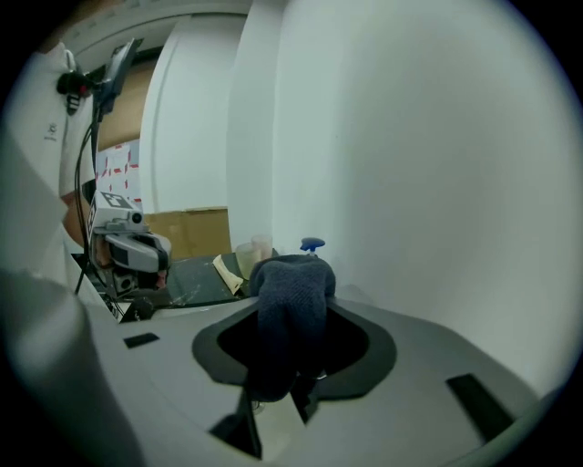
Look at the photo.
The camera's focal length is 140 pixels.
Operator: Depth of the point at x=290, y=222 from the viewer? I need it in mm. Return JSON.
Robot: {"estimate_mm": 456}
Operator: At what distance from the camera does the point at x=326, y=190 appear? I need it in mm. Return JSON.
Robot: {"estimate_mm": 260}
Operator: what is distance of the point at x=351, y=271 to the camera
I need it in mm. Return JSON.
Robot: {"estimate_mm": 215}
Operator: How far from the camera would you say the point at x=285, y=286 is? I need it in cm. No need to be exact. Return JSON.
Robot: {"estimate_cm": 8}
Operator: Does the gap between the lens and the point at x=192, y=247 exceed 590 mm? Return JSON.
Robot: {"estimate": true}
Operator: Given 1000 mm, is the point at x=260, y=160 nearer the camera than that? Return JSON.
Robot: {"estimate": true}
